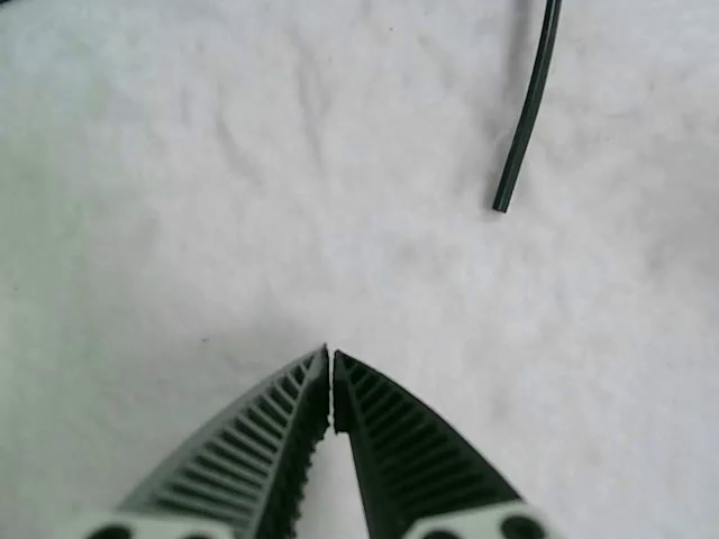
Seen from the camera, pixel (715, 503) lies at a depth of 0.149 m.
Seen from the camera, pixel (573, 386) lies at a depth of 0.151 m.
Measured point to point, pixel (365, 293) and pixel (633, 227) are 0.083 m apart.
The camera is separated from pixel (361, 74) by 0.159 m.
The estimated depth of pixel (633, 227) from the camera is 0.155 m.
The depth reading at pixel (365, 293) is 0.155 m.
